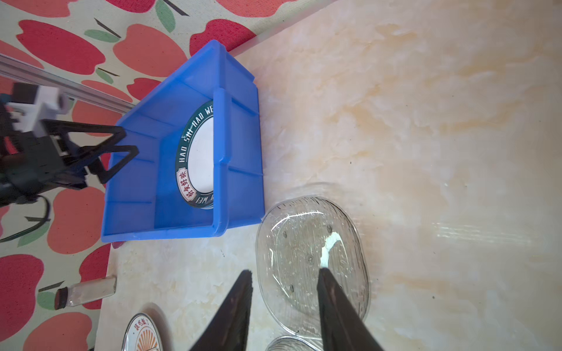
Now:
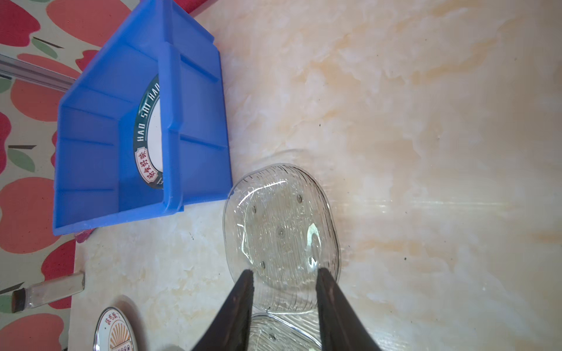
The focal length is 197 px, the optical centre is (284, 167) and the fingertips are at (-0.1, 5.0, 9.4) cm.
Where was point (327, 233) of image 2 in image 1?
[356, 264]
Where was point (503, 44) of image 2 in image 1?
[528, 107]
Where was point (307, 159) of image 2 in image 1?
[338, 193]
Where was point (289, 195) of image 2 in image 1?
[319, 224]
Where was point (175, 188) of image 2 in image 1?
[223, 214]
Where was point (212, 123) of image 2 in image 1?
[250, 154]
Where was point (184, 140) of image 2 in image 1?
[231, 170]
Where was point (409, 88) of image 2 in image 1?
[437, 137]
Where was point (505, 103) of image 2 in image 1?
[530, 160]
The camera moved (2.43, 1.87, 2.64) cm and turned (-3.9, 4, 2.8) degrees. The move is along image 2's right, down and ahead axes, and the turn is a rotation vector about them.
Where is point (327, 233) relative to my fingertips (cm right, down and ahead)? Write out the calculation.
In image 1: (356, 264)
Lens distortion: small
Corrected for the turn = (356, 264) rotated by (3.9, -4, -2.8) degrees = (343, 243)
Parallax in x = 343 - 327 = 16 px
Pixels from centre = 343 - 284 = 59 px
Depth = (focal length * move right - pixels from centre * move ahead) / parallax = (197 * 2.43 - 59 * 2.64) / 16 = (478.71 - 155.76) / 16 = 322.95 / 16 = 20.2 cm
Right of the camera ≈ 4.4 cm
Down from the camera ≈ 6.3 cm
Offset = (right, down, depth) - fingertips = (4.4, 6.3, 20.2) - (-0.1, 5.0, 9.4) = (4.5, 1.3, 10.8) cm
Would the fingertips close on that exact spot? no
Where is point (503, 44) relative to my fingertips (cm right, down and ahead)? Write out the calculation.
In image 1: (528, 107)
Lens distortion: small
Corrected for the turn = (528, 107) rotated by (3.9, -4, -2.8) degrees = (498, 86)
Parallax in y = 86 - 44 = 42 px
Pixels from centre = 86 - 167 = -81 px
Depth = (focal length * move down - pixels from centre * move ahead) / parallax = (197 * 1.87 - (-81) * 2.64) / 42 = (368.39 - (-213.84)) / 42 = 582.23 / 42 = 13.9 cm
Right of the camera ≈ 15.6 cm
Down from the camera ≈ -8.2 cm
Offset = (right, down, depth) - fingertips = (15.6, -8.2, 13.9) - (-0.1, 5.0, 9.4) = (15.7, -13.2, 4.5) cm
Would the fingertips close on that exact spot? no
